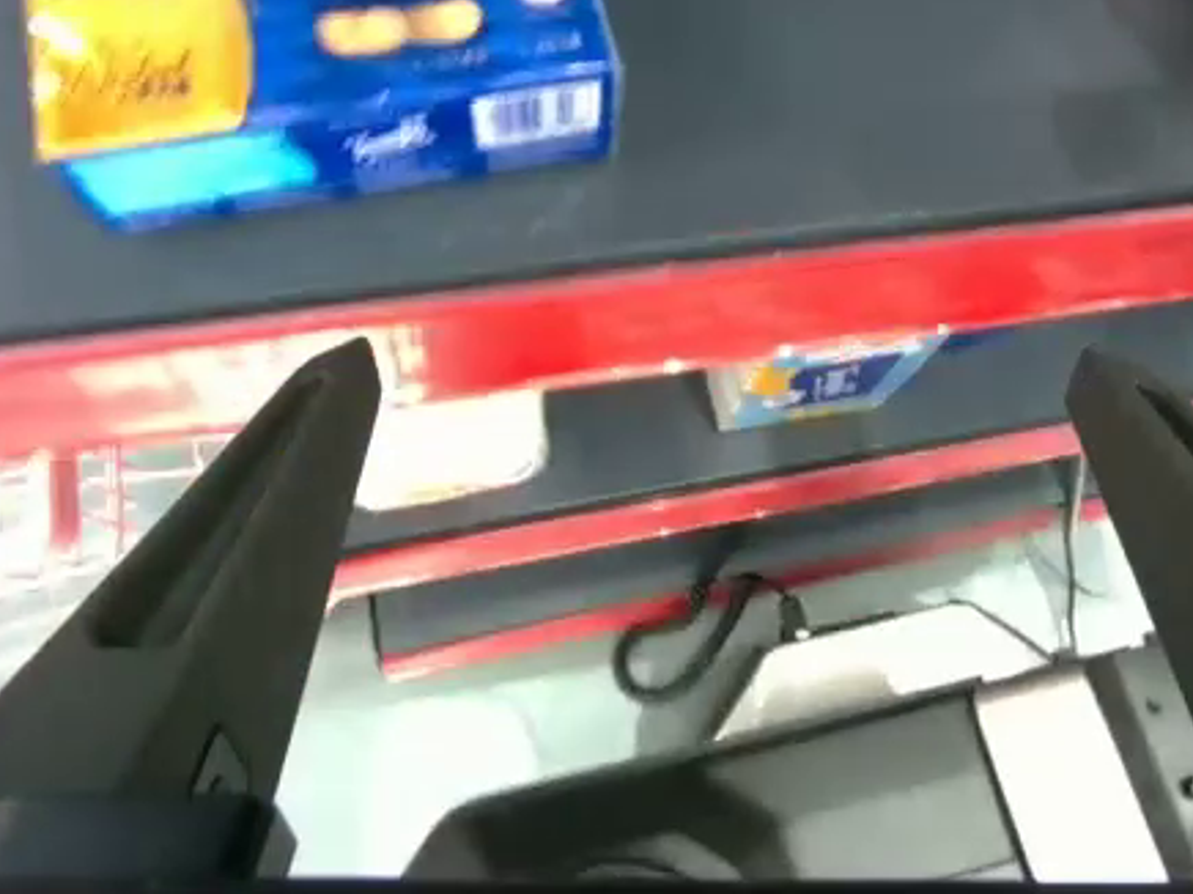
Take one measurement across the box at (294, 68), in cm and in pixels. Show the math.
Physical size ≈ 15.8 cm
Endpoints: (31, 68), (615, 68)
Size in the image = 615 - 31 = 584 px
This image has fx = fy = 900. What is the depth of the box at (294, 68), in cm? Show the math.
Distance = focal length * physical size / size in the image = 900 * 15.8 / 584 = 24.3 cm
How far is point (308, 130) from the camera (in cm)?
25.1
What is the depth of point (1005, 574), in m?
1.24
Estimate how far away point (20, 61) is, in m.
0.29
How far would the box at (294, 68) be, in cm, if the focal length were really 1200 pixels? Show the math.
Distance = focal length * physical size / size in the image = 1200 * 15.8 / 584 = 32.5 cm
